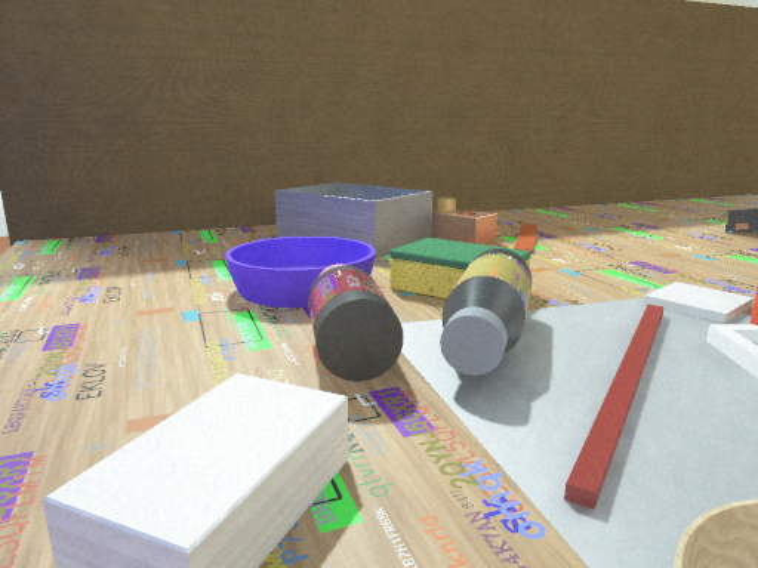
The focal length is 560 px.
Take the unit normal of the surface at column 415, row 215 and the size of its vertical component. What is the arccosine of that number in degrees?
90
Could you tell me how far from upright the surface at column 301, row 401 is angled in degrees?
90
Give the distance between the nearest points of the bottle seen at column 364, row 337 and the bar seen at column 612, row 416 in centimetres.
9.2
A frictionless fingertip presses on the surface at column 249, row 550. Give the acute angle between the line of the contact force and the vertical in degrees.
90
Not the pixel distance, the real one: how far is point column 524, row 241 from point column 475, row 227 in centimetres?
5.7
